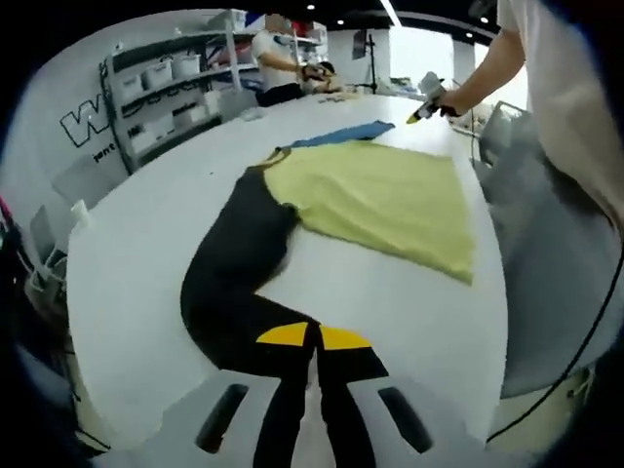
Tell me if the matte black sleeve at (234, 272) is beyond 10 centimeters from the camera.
yes
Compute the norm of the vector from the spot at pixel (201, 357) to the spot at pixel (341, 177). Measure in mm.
338 millimeters
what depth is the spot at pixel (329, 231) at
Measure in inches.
10.2 inches
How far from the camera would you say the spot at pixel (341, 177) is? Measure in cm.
35.8 centimeters
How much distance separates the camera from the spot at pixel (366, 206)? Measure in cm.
29.1 centimeters
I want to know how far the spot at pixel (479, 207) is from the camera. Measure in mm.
288 millimeters
